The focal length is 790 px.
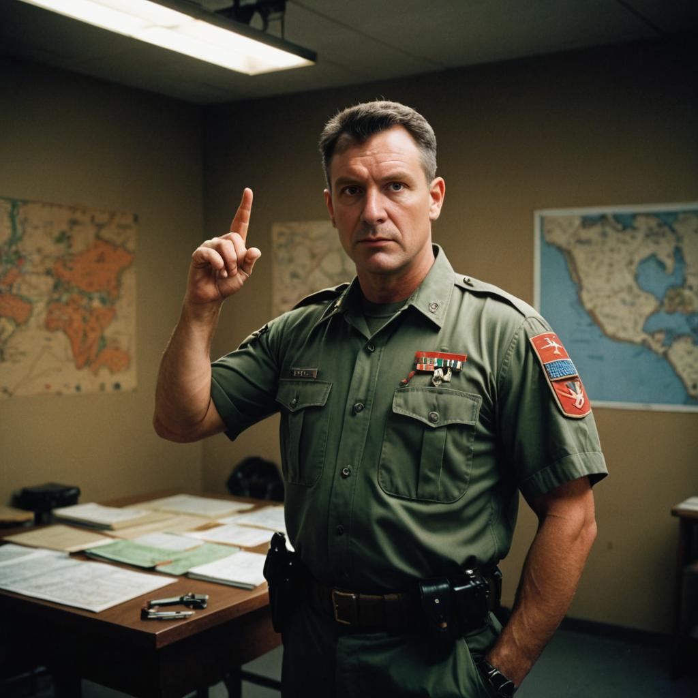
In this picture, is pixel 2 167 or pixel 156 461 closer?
pixel 2 167

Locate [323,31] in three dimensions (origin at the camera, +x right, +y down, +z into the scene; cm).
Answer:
(-12, -148, 370)

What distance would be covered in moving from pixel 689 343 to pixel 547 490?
2739 mm

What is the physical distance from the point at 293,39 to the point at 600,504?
2770mm

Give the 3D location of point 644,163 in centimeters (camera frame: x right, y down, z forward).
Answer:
(145, -91, 390)

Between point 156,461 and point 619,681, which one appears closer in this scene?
point 619,681

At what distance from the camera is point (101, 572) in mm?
2371

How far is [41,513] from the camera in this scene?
3621 millimetres

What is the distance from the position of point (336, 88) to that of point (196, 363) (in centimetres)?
345

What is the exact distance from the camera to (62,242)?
4.29 metres

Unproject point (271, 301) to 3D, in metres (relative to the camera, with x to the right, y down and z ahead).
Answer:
(-0.49, -0.30, 5.03)

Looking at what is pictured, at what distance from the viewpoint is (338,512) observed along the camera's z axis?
1509 millimetres

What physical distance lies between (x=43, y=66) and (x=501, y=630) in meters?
3.83

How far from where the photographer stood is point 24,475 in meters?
4.11

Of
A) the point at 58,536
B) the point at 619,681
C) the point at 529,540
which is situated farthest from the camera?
the point at 529,540

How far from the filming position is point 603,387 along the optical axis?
404 cm

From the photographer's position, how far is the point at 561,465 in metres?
1.42

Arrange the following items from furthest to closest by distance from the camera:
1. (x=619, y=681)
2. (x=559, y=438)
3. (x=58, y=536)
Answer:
(x=619, y=681) > (x=58, y=536) > (x=559, y=438)

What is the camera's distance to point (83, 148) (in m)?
4.41

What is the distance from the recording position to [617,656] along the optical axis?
382 centimetres

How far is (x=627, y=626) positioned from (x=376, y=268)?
319 cm

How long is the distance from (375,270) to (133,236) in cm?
346

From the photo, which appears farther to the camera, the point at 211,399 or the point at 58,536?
the point at 58,536
